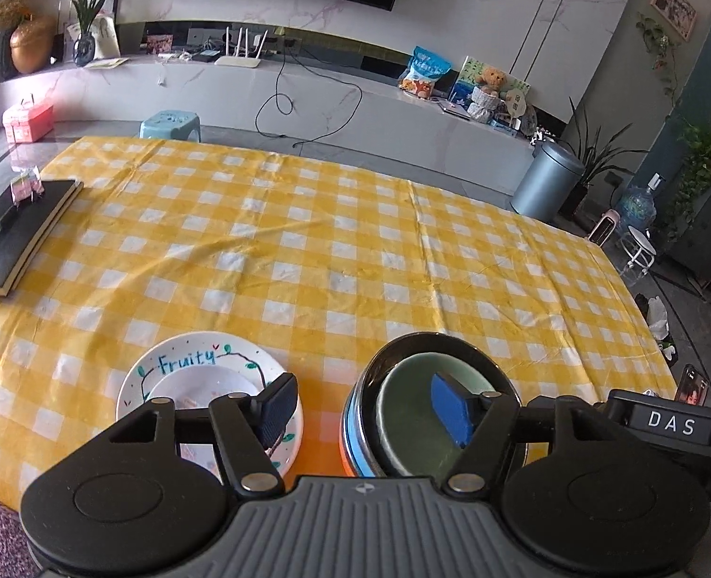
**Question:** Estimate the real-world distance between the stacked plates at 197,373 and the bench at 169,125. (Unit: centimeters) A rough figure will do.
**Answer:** 115 cm

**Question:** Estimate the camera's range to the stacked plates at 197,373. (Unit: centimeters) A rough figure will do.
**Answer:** 24 cm

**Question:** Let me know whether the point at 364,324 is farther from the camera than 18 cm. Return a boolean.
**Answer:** true

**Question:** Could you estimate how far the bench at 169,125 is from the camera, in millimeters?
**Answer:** 1030 mm

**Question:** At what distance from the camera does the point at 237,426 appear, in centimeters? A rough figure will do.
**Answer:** 8 cm

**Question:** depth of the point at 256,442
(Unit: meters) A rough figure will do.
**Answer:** 0.07 m

